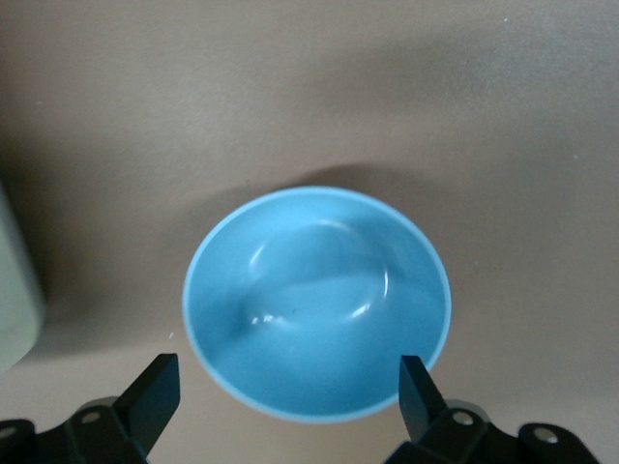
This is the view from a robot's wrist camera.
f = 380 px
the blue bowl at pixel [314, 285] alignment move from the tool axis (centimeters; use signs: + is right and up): +1.2, +2.7
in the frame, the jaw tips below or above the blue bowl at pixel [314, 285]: below
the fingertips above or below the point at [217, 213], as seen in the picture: below
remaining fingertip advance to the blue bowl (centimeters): 6.6
